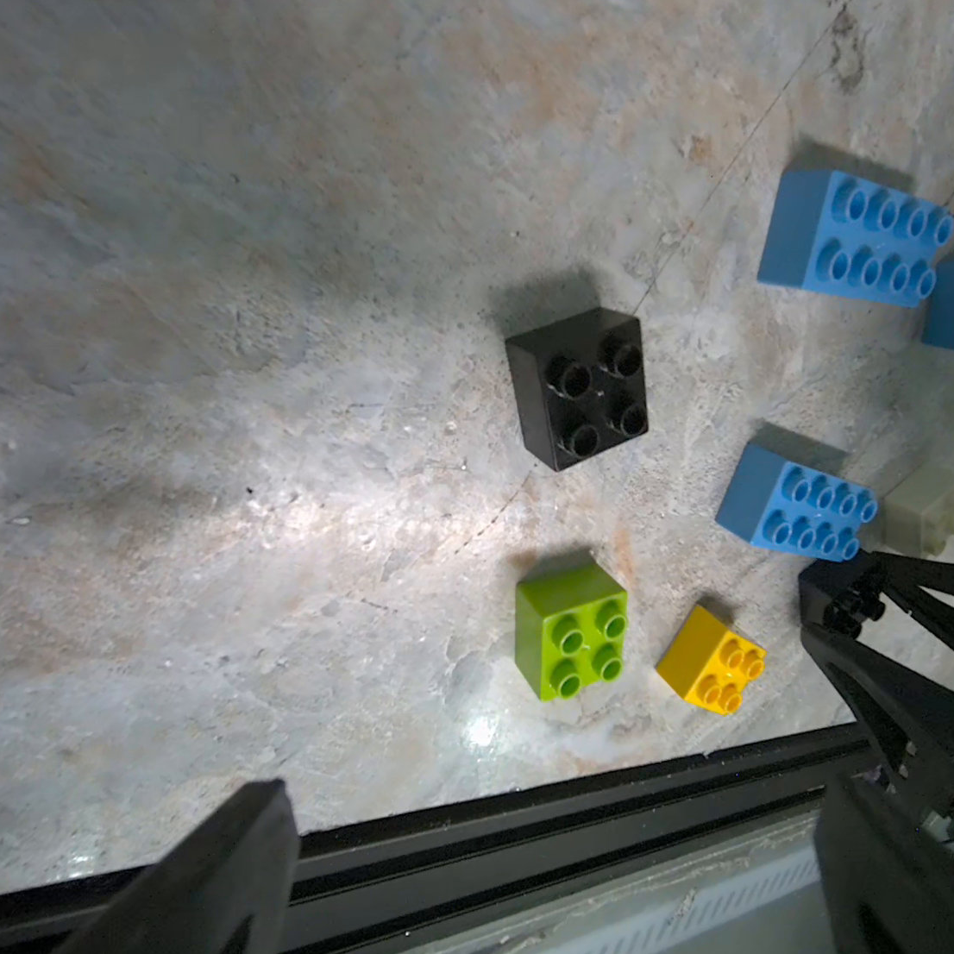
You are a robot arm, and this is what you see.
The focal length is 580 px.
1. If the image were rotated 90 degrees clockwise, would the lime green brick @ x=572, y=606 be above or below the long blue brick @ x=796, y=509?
above
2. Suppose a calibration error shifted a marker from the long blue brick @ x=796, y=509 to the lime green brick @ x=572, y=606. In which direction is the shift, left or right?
left
